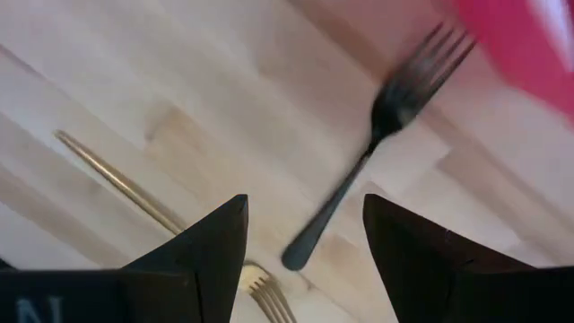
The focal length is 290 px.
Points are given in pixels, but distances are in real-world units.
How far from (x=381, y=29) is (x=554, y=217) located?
0.148 meters

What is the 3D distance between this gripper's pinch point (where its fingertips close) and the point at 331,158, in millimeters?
73

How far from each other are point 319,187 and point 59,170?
0.635 ft

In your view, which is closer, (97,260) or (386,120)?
(386,120)

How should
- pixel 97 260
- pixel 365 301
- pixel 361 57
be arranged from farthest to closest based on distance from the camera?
1. pixel 97 260
2. pixel 365 301
3. pixel 361 57

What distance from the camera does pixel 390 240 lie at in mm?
85

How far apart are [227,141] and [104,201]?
0.378ft

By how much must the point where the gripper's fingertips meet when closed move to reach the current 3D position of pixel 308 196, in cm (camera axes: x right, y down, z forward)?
(0.5, 0.7, 8.0)

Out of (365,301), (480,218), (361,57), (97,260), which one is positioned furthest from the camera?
(97,260)

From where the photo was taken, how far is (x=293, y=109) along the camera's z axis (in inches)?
6.71

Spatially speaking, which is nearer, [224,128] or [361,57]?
[361,57]

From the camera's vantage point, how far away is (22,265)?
0.263 metres

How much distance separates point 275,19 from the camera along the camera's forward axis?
0.507 feet

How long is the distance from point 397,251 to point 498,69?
0.398ft

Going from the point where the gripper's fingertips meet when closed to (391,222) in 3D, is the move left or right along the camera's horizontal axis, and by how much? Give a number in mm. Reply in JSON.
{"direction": "right", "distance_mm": 20}

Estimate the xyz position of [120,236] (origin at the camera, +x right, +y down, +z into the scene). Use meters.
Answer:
(-0.131, 0.062, 0.230)

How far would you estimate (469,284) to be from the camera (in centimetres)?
5.4

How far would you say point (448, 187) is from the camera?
0.562ft

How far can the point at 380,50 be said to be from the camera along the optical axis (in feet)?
0.497

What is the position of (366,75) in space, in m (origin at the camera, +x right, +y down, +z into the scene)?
(0.044, -0.044, 0.157)

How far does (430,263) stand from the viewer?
2.60 inches

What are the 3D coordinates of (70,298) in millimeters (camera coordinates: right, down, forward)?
(-26, 17, 35)

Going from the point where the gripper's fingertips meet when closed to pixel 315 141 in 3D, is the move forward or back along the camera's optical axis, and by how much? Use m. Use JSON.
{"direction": "forward", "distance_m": 0.066}

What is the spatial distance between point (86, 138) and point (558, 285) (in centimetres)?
24.2

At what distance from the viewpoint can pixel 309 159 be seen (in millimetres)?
180

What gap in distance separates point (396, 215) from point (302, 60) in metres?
0.106
